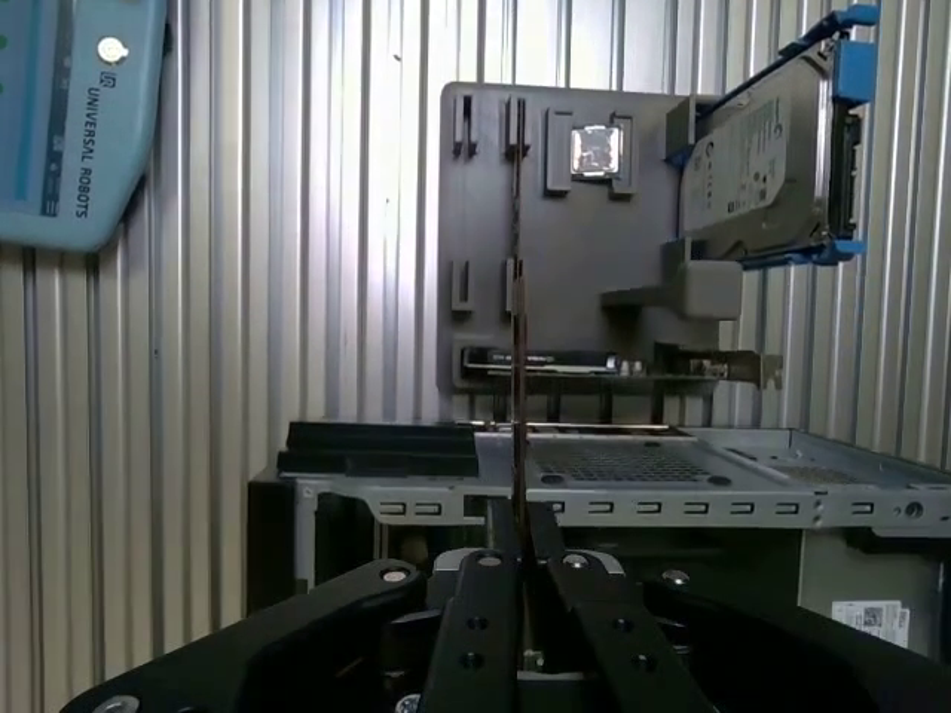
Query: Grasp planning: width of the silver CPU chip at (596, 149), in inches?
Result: I'd estimate 1.3in.
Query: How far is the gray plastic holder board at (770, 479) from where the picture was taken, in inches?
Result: I'd say 11.4in.
